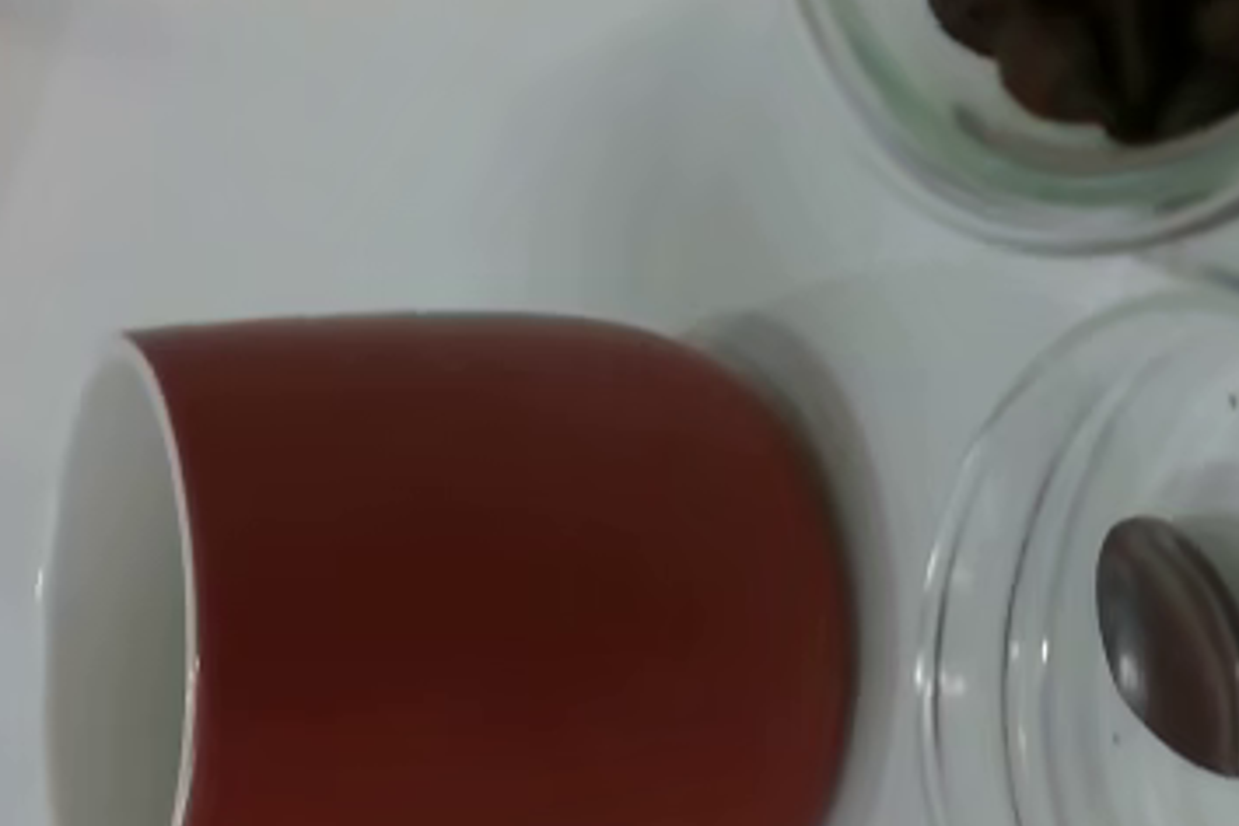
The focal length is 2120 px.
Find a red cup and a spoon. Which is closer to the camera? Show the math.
Red cup: at (467, 603), depth ~ 24.9 cm
Spoon: at (1177, 638), depth ~ 21.5 cm
Comparison: 21.5 < 24.9
Answer: spoon
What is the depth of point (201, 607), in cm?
23.4
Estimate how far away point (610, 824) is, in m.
0.262
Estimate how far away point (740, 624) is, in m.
0.267
